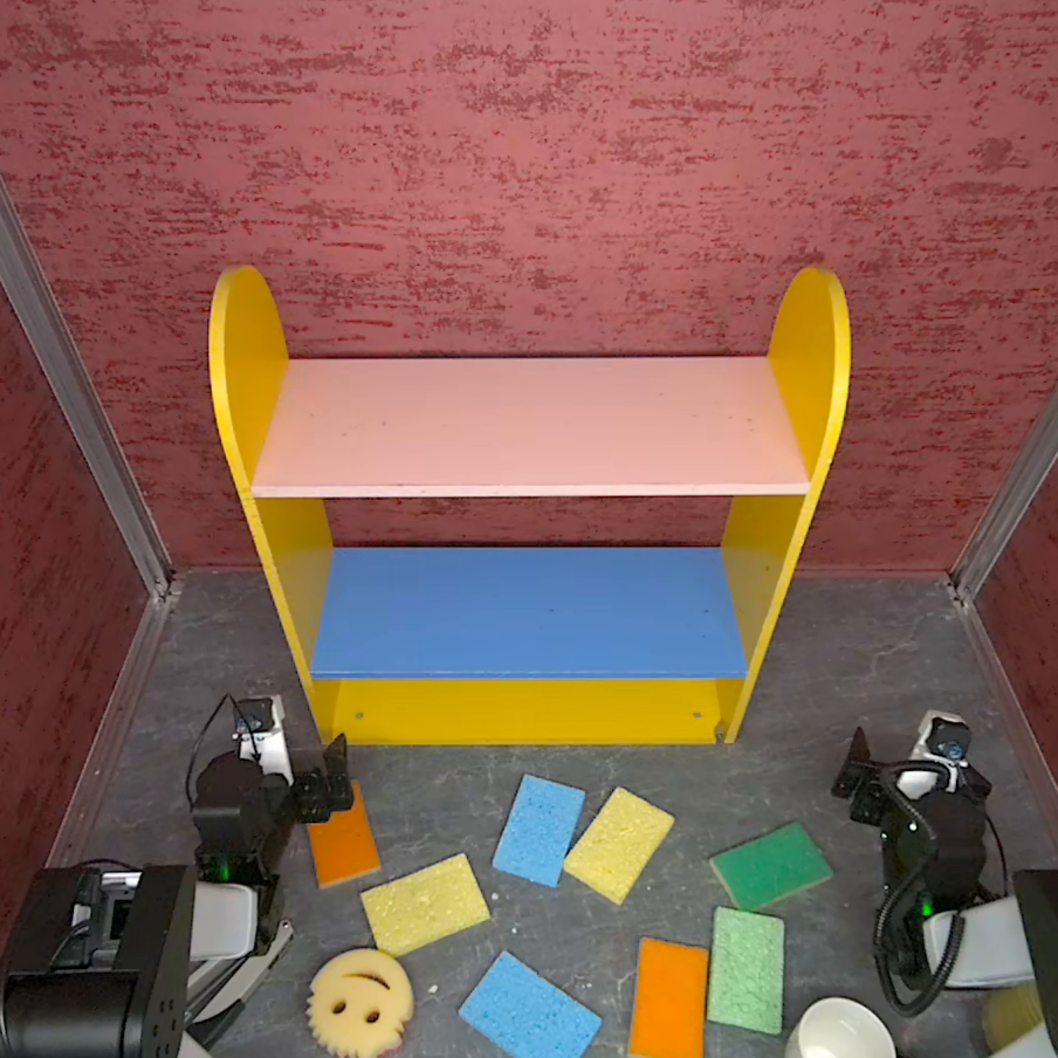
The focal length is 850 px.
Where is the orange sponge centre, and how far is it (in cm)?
(670, 991), 85.0 cm
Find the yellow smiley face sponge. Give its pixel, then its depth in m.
(365, 989), 0.827 m
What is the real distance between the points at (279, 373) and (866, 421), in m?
0.711
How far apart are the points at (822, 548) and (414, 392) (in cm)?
68.8
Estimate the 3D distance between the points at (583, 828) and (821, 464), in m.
0.474
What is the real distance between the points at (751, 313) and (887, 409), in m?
0.236
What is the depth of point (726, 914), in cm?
89.6
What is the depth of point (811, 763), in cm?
104.1
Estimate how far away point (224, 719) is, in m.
1.074
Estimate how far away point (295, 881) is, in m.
0.928
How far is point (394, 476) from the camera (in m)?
0.745
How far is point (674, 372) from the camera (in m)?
0.855
